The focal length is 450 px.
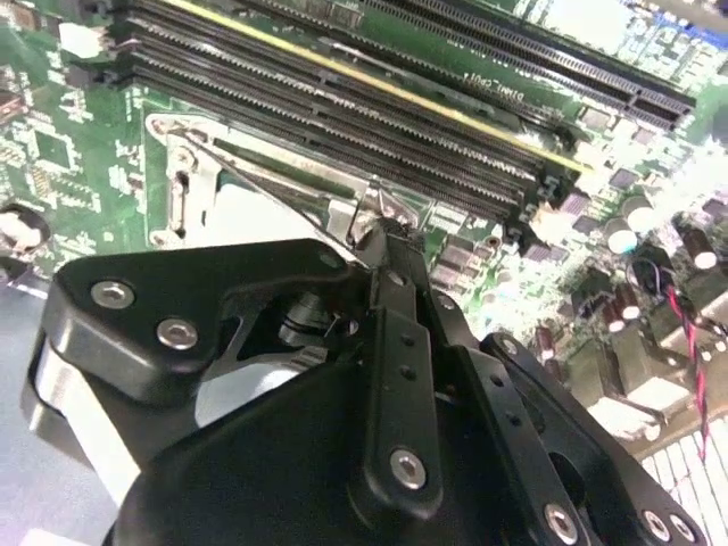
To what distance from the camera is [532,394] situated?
0.342 ft

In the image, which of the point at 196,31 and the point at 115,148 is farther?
the point at 115,148

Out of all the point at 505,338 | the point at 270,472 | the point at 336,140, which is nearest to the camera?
the point at 270,472

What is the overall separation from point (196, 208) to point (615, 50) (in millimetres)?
145

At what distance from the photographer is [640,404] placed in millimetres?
164

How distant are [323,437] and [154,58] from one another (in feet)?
0.428

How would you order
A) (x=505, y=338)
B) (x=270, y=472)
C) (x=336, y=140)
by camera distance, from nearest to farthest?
(x=270, y=472)
(x=505, y=338)
(x=336, y=140)

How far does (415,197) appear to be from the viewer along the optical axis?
0.157 metres

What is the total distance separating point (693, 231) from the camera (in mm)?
143

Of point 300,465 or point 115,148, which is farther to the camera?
point 115,148

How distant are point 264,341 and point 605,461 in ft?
0.247

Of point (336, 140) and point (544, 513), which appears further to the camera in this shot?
point (336, 140)

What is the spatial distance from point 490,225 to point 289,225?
0.072 m

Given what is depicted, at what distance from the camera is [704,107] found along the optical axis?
120 mm

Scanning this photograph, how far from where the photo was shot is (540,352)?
0.179 metres

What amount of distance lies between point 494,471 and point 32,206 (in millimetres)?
221

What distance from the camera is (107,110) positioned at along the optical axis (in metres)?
0.159

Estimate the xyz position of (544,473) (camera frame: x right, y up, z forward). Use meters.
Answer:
(0.030, -0.033, 0.073)

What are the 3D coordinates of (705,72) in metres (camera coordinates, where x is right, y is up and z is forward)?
(0.089, 0.051, 0.115)

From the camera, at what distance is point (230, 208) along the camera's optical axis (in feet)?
0.550

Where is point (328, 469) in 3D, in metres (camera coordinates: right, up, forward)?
(-0.005, -0.029, 0.065)

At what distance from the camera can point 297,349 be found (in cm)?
10.8

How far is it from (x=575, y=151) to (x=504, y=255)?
56 mm
